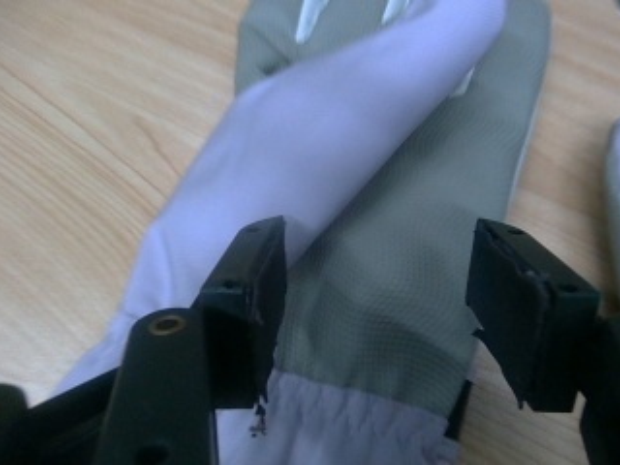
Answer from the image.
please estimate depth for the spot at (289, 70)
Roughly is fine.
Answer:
11 cm
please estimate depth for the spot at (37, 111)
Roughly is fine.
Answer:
18 cm
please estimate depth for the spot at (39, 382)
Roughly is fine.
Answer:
14 cm
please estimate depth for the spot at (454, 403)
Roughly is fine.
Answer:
9 cm
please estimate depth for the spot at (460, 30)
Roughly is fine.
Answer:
9 cm
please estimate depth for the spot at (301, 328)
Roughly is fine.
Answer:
10 cm
